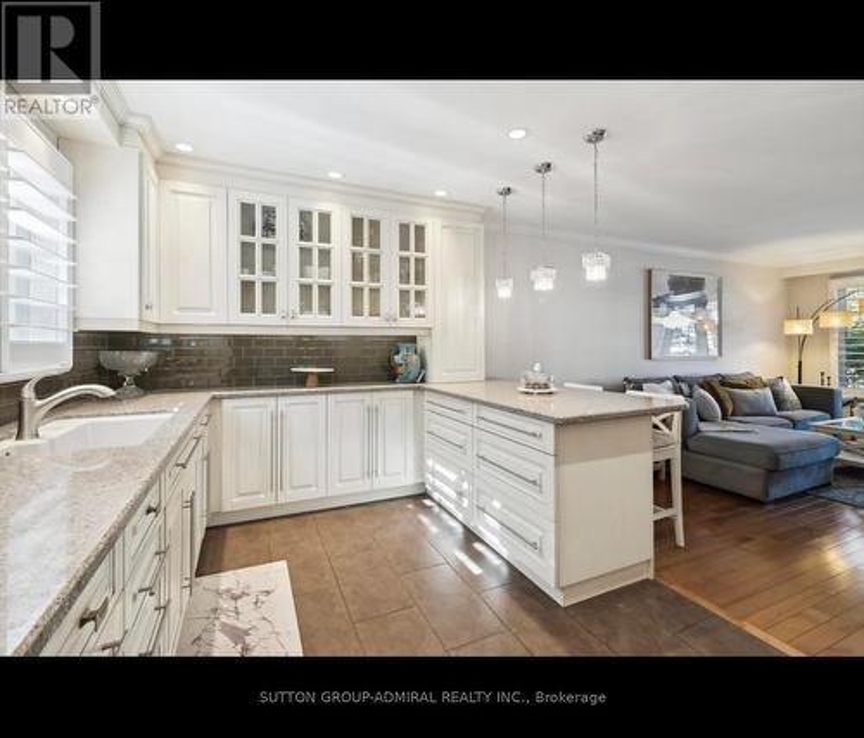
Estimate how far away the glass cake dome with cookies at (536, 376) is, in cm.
260.7
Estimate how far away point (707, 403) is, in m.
4.129
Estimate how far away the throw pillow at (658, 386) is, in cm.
406.1
